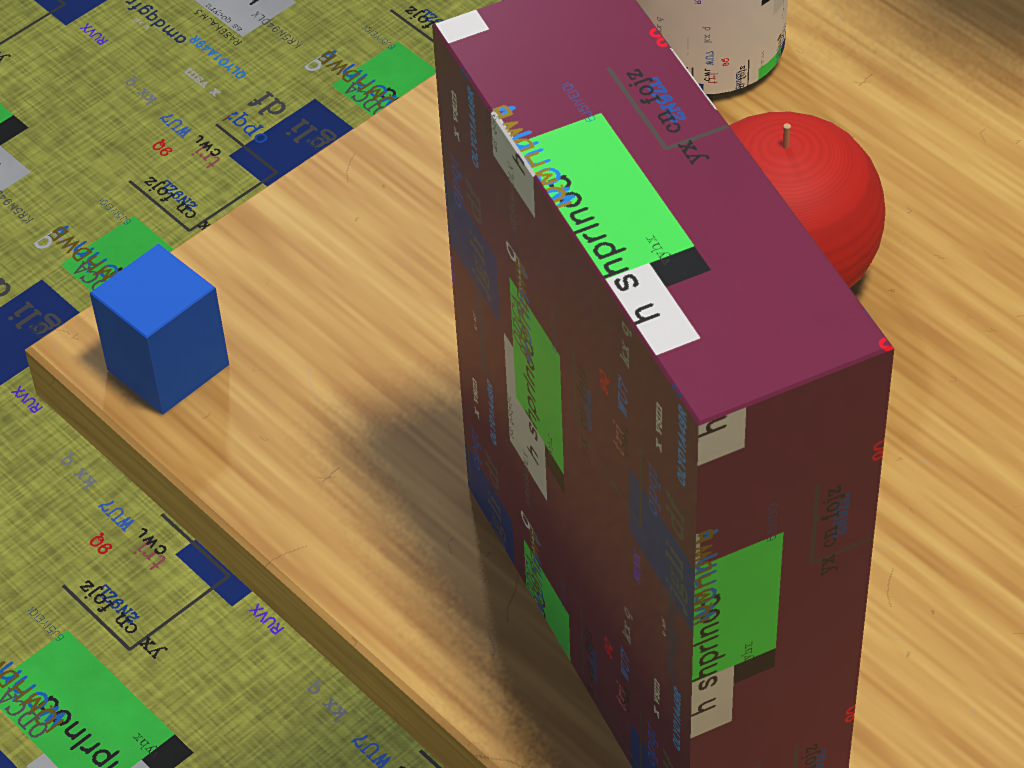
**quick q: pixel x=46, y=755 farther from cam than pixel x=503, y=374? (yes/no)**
Yes

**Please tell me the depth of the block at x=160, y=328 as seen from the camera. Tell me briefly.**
Roughly 97.5cm from the viewpoint.

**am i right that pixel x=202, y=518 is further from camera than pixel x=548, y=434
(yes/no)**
Yes

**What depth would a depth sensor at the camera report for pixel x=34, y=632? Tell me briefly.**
200.4cm from the camera.

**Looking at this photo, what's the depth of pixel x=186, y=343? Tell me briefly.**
The camera is 99.1cm from pixel x=186, y=343.

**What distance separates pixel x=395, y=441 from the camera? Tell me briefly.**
Roughly 99.4cm from the viewpoint.

